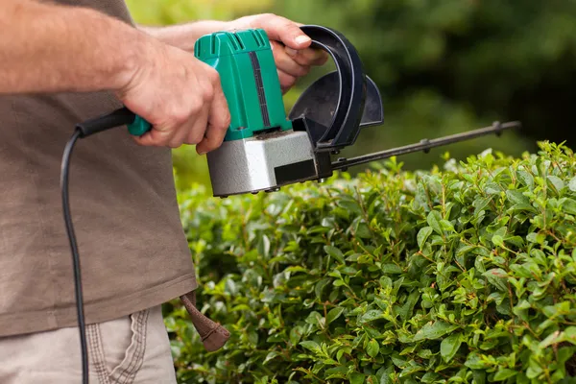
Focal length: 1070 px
Prompt: What's the camera's distance to the trimmer handle near column 338, row 95? Tell me briefly.
Response: 1.36 m or so.

Prompt: How far is it from the metal gearbox housing near column 261, row 163 over to the trimmer handle near column 338, row 95? Tell me briefly.
Response: Approximately 0.16 m.

